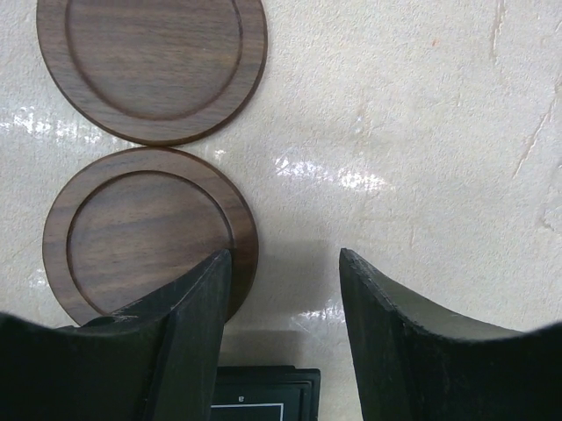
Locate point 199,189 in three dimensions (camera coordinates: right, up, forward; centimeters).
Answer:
(-3.8, 1.1, 15.0)

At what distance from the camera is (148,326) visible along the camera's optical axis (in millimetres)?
65

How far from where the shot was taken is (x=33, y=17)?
0.138 metres

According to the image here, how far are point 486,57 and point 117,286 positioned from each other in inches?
7.95

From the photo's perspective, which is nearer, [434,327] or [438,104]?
[434,327]

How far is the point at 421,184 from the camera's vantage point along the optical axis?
168mm

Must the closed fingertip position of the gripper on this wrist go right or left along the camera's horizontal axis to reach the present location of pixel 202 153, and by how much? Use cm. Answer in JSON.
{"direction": "left", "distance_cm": 3.6}

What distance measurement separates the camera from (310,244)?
16.3 centimetres

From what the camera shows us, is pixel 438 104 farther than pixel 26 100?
Yes

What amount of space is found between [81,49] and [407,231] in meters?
0.163

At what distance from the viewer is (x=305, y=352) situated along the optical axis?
0.557ft

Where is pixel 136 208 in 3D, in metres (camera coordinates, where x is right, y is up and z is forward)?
(-0.065, 0.003, 0.147)

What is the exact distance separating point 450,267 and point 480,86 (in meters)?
0.090

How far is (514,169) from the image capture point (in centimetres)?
17.4

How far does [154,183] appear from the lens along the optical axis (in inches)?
5.79

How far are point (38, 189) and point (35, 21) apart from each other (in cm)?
6.8

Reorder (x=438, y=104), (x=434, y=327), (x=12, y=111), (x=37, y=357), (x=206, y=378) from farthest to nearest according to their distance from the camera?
(x=438, y=104) > (x=12, y=111) > (x=206, y=378) > (x=434, y=327) > (x=37, y=357)

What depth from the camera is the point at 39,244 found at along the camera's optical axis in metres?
0.148

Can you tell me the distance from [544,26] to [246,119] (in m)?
0.154

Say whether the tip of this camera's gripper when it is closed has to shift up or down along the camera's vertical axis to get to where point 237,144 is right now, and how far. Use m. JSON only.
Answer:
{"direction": "up", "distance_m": 0.050}

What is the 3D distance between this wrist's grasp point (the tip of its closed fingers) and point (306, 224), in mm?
21

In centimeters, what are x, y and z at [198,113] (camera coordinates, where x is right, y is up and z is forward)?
(-3.8, 4.3, 14.5)

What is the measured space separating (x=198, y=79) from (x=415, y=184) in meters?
0.111

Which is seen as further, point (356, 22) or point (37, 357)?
point (356, 22)

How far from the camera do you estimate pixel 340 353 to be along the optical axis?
0.566ft

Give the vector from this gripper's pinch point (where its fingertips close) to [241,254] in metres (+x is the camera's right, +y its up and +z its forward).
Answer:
(-0.019, 0.001, 0.004)

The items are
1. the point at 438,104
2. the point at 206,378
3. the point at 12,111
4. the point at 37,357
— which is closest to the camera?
the point at 37,357
